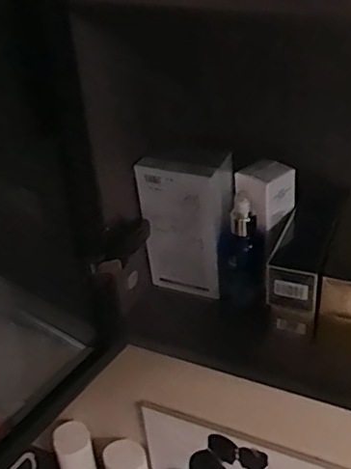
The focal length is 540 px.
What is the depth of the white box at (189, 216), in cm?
62.6
